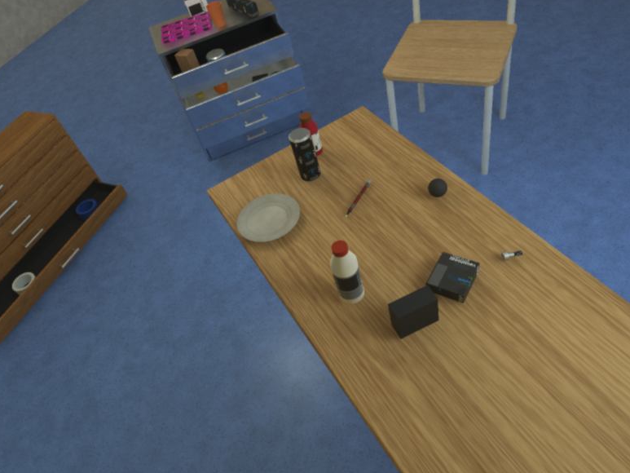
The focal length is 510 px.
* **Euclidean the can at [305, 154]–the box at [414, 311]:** 0.50 m
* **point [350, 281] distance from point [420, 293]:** 0.14 m
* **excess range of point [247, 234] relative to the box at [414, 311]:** 0.29 m
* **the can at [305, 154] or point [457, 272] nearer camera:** point [457, 272]
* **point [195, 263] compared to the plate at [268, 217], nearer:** the plate at [268, 217]
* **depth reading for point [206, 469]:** 1.57 m
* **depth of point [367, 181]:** 1.23 m
